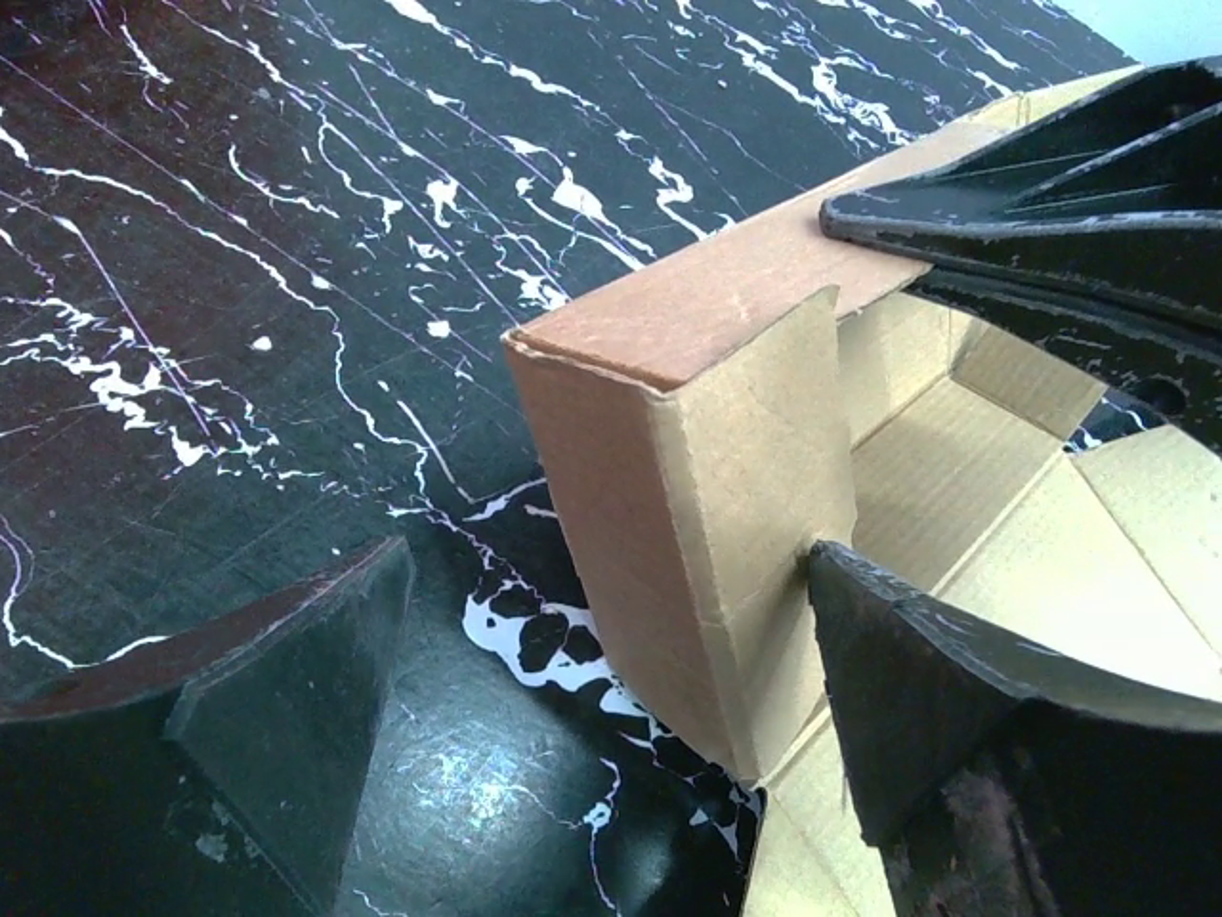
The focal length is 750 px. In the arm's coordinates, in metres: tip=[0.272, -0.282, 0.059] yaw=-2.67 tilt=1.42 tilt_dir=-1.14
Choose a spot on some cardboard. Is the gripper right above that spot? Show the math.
Cardboard: pixel (745, 402)
Spot straight below the gripper: (604, 562)
Gap right in the picture ~ 0.011 m
Gap up in the picture ~ 0.012 m
Picture right, in the arm's axes = (cos(yaw), sin(yaw)) = (cos(-2.67), sin(-2.67)) = (-0.891, -0.454)
Picture up, in the arm's axes = (-sin(yaw), cos(yaw)) = (0.454, -0.891)
Move = gap right * picture right + gap up * picture up = 0.011 * (-0.891, -0.454) + 0.012 * (0.454, -0.891) = (-0.004, -0.016) m
Goal = tip + move = (0.272, -0.282) + (-0.004, -0.016) = (0.268, -0.298) m
Distance to move = sqrt((-0.004)**2 + (-0.016)**2) = 0.016 m
Lined up (within 0.02 m)? 0.016 < 0.02, so yes
